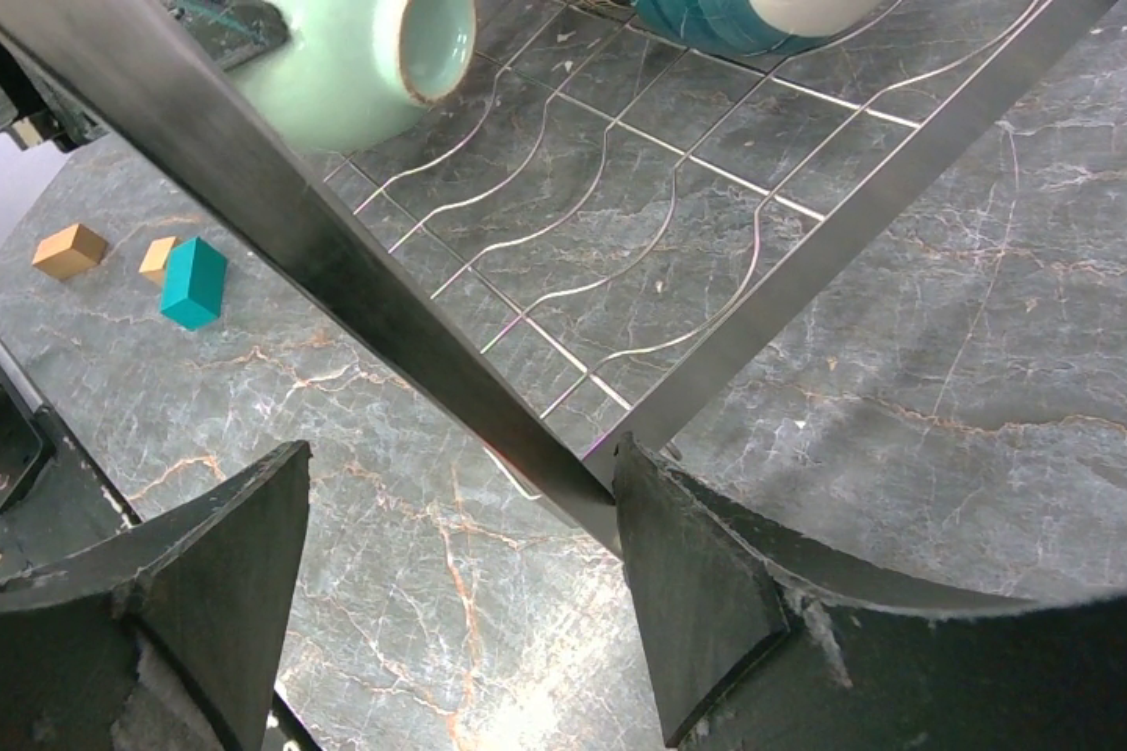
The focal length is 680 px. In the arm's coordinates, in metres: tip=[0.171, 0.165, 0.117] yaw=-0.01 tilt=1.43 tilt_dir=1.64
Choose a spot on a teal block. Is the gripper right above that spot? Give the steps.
Teal block: pixel (196, 265)
Going straight down, the gripper lands at: (615, 566)
Offset right in the picture ≈ -0.234 m
Offset up in the picture ≈ 0.207 m
Picture right, in the arm's axes = (cos(yaw), sin(yaw)) = (cos(-0.01), sin(-0.01)) = (1.000, -0.010)
Picture up, in the arm's axes = (-sin(yaw), cos(yaw)) = (0.010, 1.000)
Move = offset right * picture right + offset up * picture up = -0.234 * (1.000, -0.010) + 0.207 * (0.010, 1.000) = (-0.232, 0.209) m
New position = tip + move = (0.171, 0.165) + (-0.232, 0.209) = (-0.061, 0.374) m
Length of the move = sqrt((-0.232)^2 + 0.209^2) = 0.312 m
Lined up (within 0.02 m)? 0.312 >= 0.02, so no
